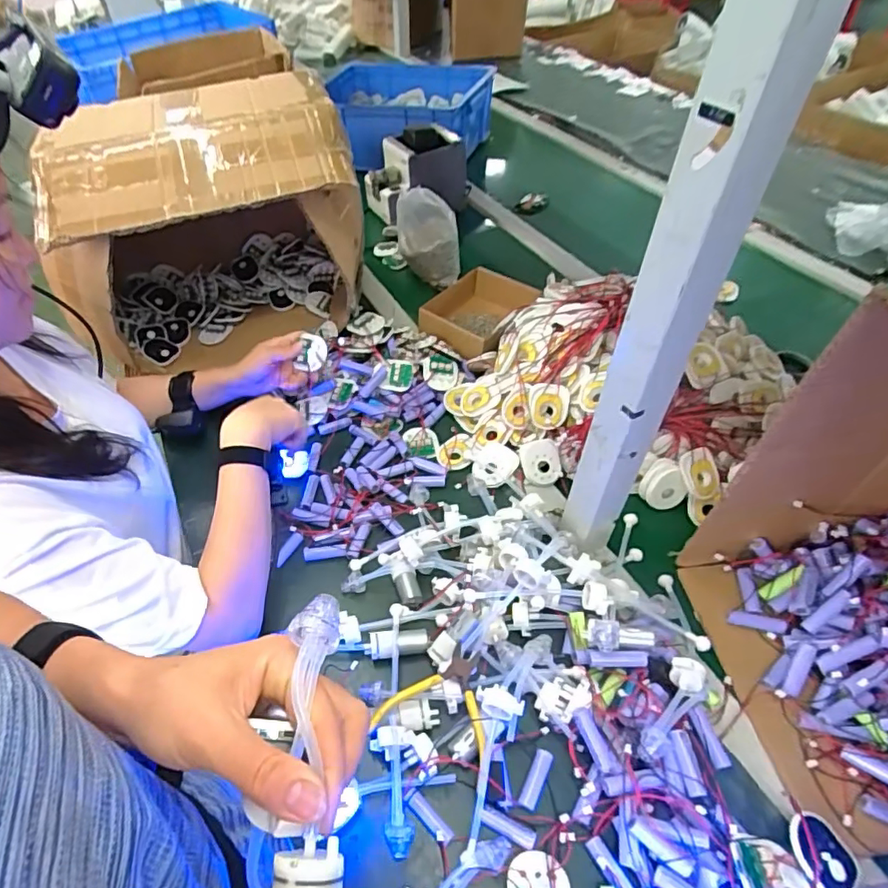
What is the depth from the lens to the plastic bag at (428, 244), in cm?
102.9
